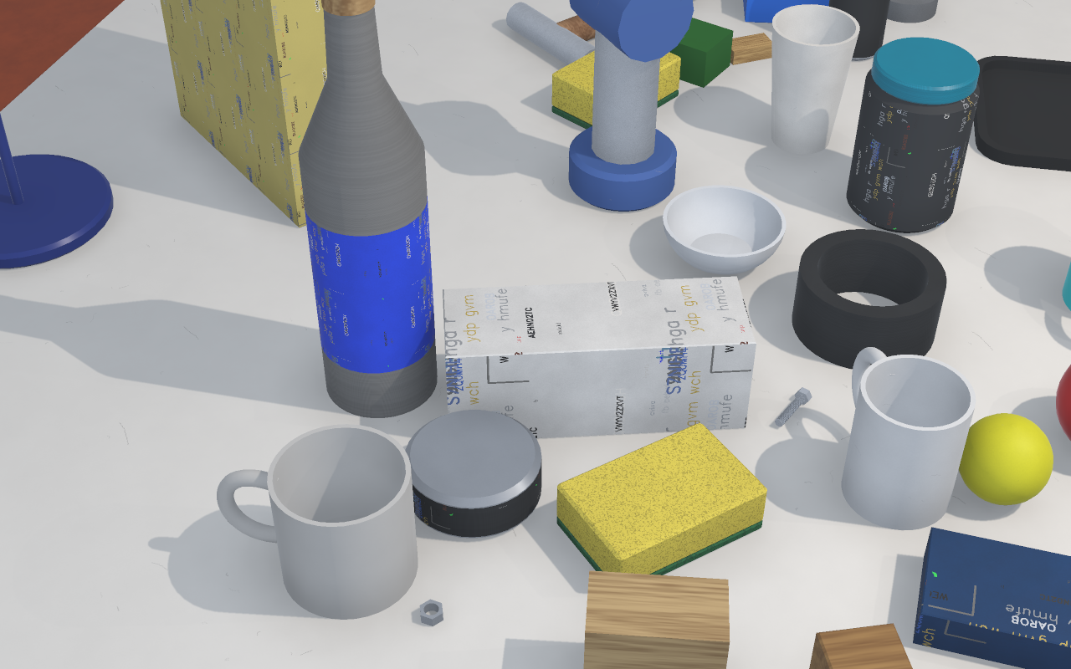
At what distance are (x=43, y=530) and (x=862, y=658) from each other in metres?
0.49

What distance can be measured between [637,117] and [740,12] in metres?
0.34

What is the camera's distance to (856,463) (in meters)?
0.90

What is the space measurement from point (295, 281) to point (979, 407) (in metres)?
0.49

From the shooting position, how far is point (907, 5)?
1387 millimetres

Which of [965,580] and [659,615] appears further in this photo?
[965,580]

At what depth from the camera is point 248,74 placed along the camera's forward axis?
3.631ft

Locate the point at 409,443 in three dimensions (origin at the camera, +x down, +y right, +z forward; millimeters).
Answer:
(68, -78, 917)

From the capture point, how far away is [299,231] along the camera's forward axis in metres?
1.14

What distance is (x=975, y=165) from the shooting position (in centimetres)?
121.3

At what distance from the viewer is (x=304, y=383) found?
1008mm

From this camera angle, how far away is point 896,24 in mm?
1396

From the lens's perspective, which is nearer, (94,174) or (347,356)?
(347,356)

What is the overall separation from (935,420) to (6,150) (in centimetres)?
70.3

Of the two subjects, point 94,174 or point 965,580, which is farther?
point 94,174

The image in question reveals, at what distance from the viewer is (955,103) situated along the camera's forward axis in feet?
3.51

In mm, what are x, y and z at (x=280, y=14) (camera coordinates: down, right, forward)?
(-223, -178, 1030)
